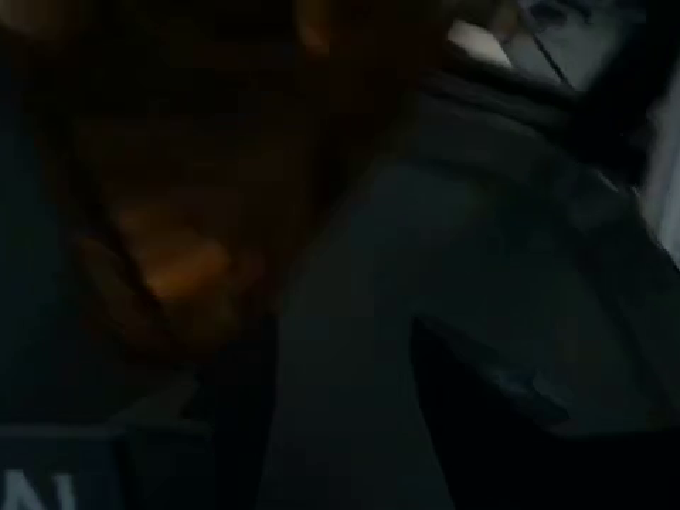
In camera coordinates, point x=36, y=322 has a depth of 0.139m.
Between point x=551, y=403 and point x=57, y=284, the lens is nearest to point x=551, y=403.
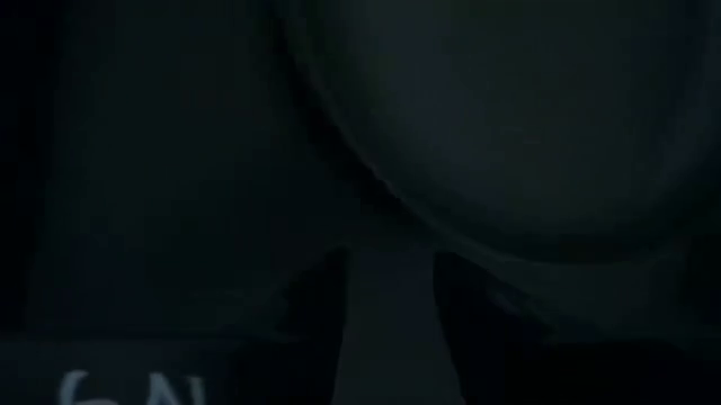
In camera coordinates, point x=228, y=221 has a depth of 0.151m.
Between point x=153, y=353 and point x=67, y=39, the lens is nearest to point x=153, y=353.
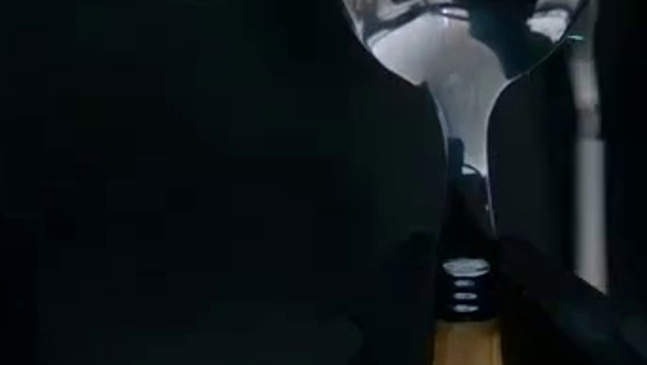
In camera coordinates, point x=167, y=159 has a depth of 0.119m.
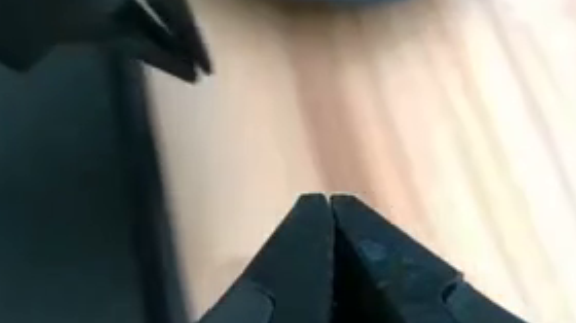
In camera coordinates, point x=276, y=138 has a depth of 0.383m.
